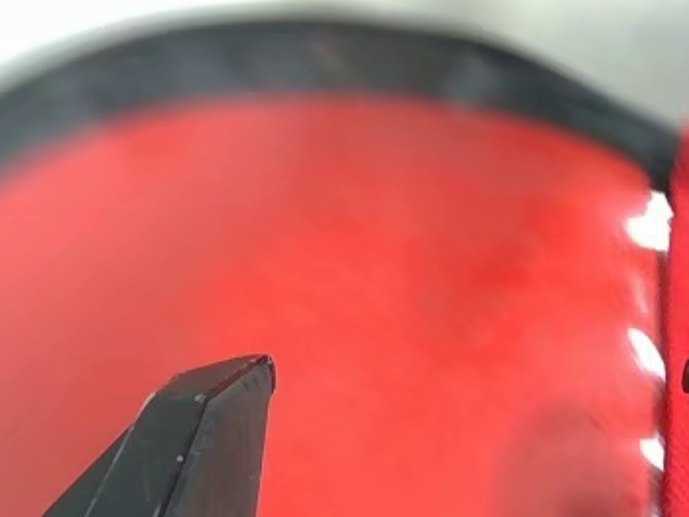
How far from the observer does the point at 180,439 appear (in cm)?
7.3

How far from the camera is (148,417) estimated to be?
0.077 m

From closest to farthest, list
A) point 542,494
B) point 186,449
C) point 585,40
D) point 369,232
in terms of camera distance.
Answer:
point 186,449, point 542,494, point 369,232, point 585,40

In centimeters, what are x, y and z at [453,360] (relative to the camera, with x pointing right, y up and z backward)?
(2.1, -2.0, -14.8)

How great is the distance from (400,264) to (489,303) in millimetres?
21

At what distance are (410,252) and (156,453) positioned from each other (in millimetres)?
103

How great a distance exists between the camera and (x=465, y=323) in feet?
0.506

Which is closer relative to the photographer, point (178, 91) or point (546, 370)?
point (546, 370)

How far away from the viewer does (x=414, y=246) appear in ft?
0.556

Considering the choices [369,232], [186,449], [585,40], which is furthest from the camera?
[585,40]

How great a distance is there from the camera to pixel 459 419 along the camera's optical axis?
0.453ft

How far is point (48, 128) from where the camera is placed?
7.52 inches

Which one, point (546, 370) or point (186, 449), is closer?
point (186, 449)

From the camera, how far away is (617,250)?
0.165 m

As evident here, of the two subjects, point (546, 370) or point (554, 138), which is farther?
point (554, 138)

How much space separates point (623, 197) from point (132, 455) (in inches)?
5.41

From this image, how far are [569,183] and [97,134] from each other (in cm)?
11.1

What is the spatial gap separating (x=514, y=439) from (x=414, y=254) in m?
0.049

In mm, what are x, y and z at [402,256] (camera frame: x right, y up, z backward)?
(13, 0, -168)

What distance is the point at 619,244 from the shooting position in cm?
16.6

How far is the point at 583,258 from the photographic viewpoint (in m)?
0.164

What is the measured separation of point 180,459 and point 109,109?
0.469 feet

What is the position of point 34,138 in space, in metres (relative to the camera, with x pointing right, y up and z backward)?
(-0.071, 0.027, -0.188)
